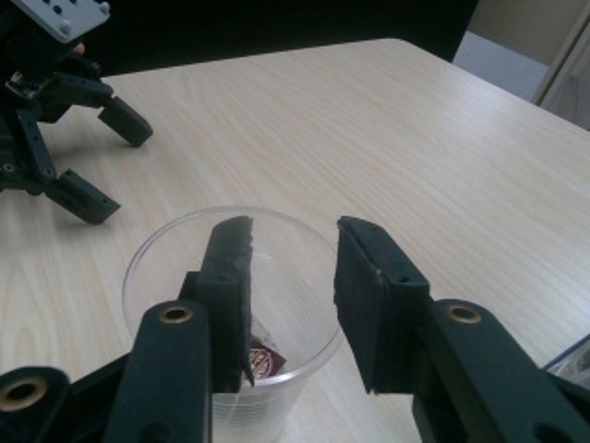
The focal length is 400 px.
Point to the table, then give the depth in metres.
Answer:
(382,139), 0.376 metres

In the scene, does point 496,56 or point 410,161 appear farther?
point 496,56

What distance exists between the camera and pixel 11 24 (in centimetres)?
20.6

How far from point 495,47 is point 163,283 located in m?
2.013

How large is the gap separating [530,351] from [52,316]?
0.856 ft

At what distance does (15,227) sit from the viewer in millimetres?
243

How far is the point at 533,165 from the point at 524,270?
142 mm

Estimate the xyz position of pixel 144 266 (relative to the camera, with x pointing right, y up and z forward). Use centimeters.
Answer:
(-4.9, -1.5, 12.5)

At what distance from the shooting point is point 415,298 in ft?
0.255

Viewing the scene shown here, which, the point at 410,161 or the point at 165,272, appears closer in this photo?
the point at 165,272

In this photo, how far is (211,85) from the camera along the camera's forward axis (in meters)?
0.414

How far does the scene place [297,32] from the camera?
2.979ft

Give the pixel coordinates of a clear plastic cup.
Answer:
[172, 257]

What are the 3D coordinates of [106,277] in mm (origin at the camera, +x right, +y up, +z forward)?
(-111, -33, 226)

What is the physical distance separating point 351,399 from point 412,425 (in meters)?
0.029

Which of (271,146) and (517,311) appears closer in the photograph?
(517,311)

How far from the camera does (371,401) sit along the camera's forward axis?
0.197 m

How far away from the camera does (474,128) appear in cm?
41.1

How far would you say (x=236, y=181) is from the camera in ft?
1.000
